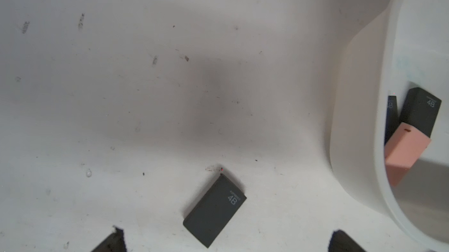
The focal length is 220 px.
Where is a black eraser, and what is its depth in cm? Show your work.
Position in the image: (214, 211)
Endpoints: (192, 234), (233, 182)
Size in pixels = sqrt((233 - 192)**2 + (234 - 182)**2) = 66 px
Real size ~ 4.6 cm
Distance = focal length * real size / size in pixels = 220 * 4.6 / 66 = 15.3 cm
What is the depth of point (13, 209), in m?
0.15
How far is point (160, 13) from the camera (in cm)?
17.8
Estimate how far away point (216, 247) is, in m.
0.17
